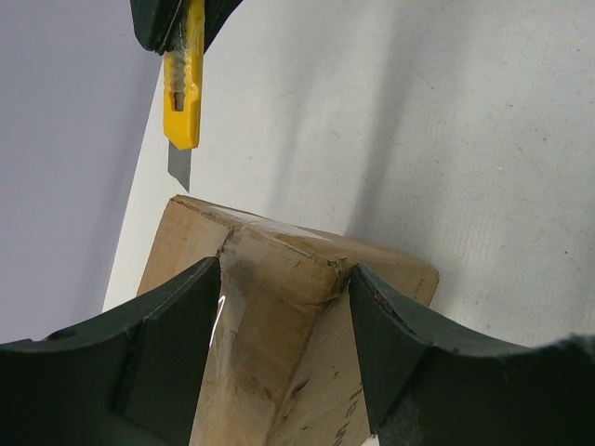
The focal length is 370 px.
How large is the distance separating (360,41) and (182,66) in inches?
11.02

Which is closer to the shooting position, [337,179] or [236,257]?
[236,257]

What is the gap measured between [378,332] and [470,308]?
0.796 feet

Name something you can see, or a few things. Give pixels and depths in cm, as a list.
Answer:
- short grey blade (179, 164): 18.0 cm
- box (279, 268): 14.9 cm
- knife (183, 79): 15.9 cm

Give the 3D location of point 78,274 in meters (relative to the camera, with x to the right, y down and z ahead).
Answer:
(-0.338, 0.074, 0.564)

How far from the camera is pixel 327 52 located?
15.73 inches

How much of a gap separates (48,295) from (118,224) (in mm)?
143

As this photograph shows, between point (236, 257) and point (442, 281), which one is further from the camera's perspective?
point (442, 281)

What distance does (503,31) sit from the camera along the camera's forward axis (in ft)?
1.01

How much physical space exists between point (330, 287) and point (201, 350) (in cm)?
5.2

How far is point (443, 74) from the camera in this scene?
331mm

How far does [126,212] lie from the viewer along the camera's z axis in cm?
56.1

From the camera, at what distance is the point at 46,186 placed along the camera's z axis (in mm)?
495

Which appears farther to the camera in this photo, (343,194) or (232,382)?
(343,194)

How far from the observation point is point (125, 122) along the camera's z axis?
56.3 centimetres

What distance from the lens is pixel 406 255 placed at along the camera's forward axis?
1.072 feet

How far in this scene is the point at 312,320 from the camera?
0.467ft

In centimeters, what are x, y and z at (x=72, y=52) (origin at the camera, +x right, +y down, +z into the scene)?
(-29.5, -23.1, 47.8)
